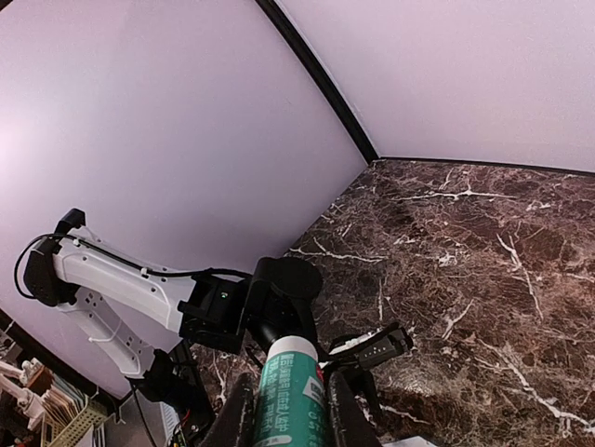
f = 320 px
Please report the distance between the lens and the green-and-white glue stick at (290,390). In cm, please. Round it. 8 cm
Does the spot at pixel (488,198) lie beyond 30 cm of the camera? yes
Tell me the distance from the viewpoint to the spot at pixel (90,221). In cm, please. Round it. 61 cm
I need to know which of the spot at pixel (350,229) and the spot at pixel (281,291) is farther from the camera. the spot at pixel (350,229)
In this image, is the spot at pixel (333,278) over 150 cm away from the camera? no
Depth estimate for the spot at pixel (158,48), please. In cm, please. Round it. 61 cm
What's the range from the camera to the spot at pixel (391,73) in cm? Round it. 62 cm
So how far is the spot at pixel (350,229) from the green-and-white glue stick at (290,390) in cm? Round it. 62 cm
